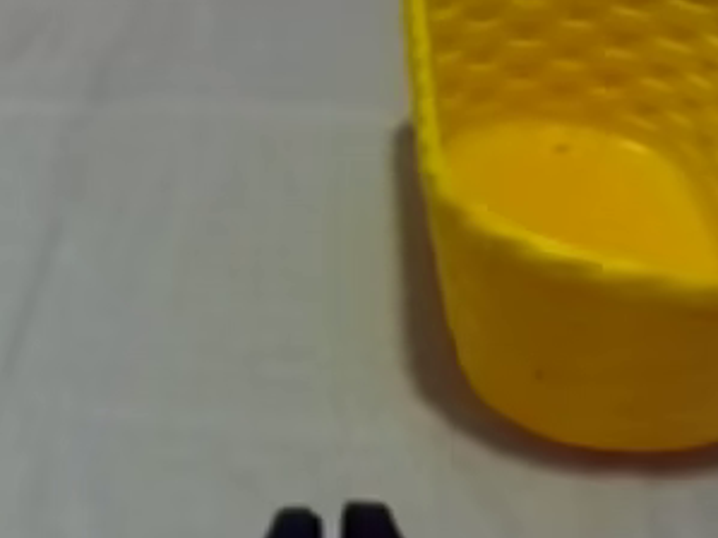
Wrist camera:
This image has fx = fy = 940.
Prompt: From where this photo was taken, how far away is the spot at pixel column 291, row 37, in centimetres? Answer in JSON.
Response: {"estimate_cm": 49.5}

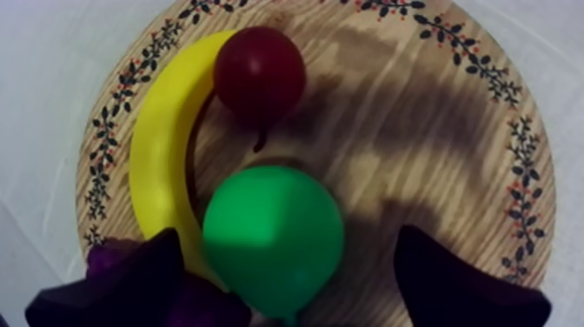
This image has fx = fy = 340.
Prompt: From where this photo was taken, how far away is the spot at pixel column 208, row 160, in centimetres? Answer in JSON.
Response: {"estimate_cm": 19.3}

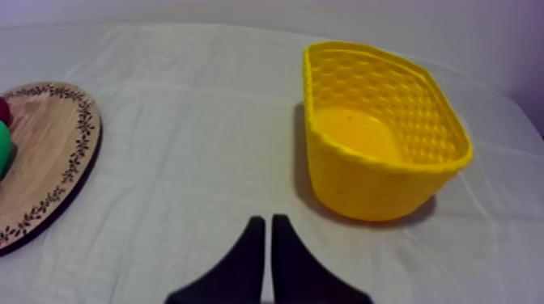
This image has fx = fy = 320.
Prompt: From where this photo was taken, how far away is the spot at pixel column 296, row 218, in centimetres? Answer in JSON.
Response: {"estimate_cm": 31.3}

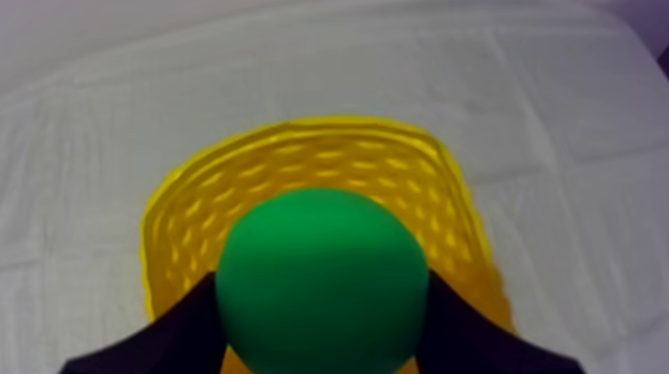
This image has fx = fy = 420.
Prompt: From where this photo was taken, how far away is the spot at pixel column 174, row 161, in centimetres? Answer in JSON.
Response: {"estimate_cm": 33.4}

